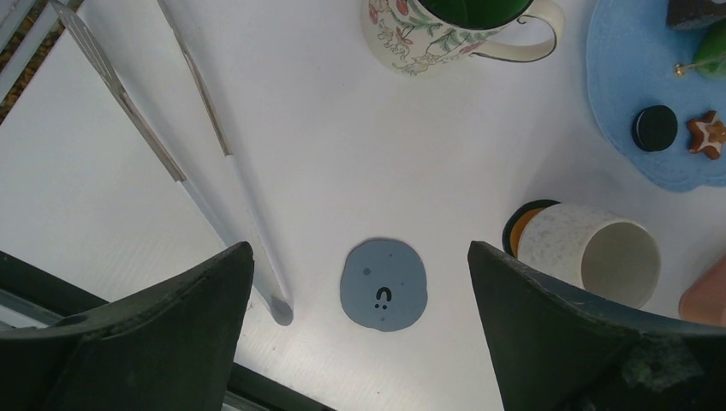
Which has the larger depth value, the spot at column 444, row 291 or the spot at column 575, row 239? the spot at column 444, row 291
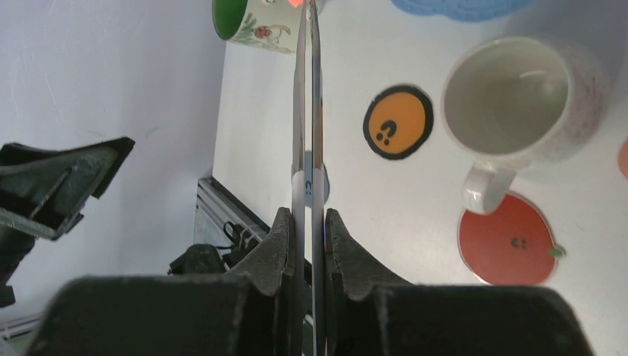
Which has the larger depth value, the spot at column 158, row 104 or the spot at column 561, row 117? the spot at column 158, row 104
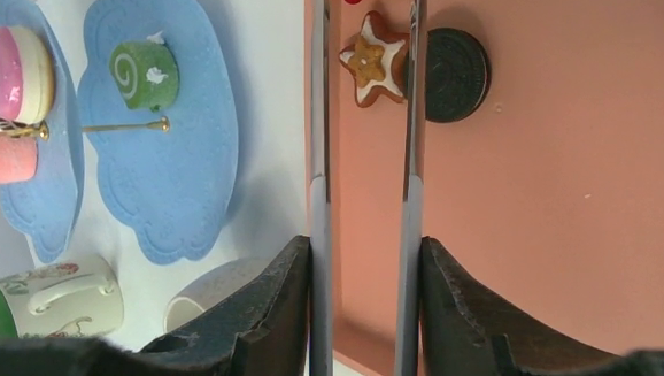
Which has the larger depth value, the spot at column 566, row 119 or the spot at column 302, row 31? the spot at column 302, row 31
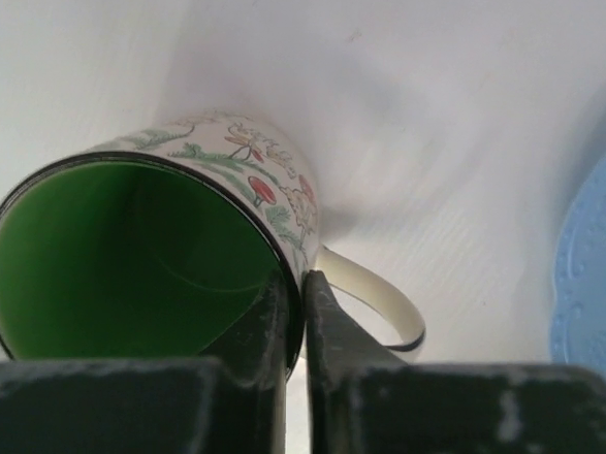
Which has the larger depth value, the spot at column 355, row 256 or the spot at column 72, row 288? the spot at column 355, row 256
